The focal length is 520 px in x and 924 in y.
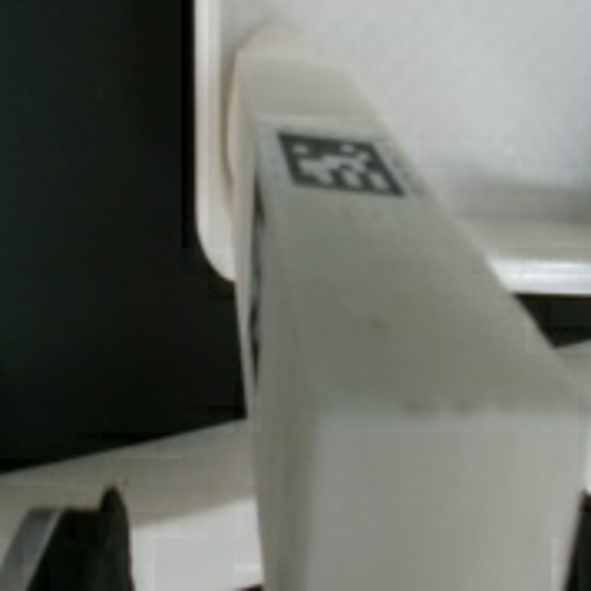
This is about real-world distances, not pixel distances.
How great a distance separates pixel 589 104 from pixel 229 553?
16.0 cm

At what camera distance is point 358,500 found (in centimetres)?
5.0

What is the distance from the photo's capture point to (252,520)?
0.594 feet

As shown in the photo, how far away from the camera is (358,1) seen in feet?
0.564

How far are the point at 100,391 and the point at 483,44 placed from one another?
0.155 m

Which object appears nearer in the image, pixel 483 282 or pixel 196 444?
pixel 483 282

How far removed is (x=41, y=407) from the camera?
0.641ft

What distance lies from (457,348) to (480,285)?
0.013 meters

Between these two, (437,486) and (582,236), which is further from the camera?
(582,236)

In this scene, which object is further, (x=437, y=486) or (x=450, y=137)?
(x=450, y=137)

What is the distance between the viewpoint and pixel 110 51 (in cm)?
17.0

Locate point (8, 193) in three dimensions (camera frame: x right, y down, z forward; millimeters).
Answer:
(-95, -19, 177)

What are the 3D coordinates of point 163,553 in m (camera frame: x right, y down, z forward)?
(-0.044, 0.049, 0.180)

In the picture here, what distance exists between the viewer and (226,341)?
198 millimetres

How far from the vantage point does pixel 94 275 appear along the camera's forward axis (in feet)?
0.613

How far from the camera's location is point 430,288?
6.4cm

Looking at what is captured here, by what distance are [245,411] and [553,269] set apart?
120 millimetres

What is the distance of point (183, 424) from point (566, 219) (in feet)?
0.509

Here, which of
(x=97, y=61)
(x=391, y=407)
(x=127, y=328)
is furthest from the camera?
(x=127, y=328)

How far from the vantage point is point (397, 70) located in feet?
0.586

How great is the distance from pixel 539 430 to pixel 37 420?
7.41 inches

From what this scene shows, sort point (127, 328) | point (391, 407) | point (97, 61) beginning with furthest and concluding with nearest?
1. point (127, 328)
2. point (97, 61)
3. point (391, 407)

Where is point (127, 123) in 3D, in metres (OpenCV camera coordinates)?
(-0.056, -0.032, 0.176)
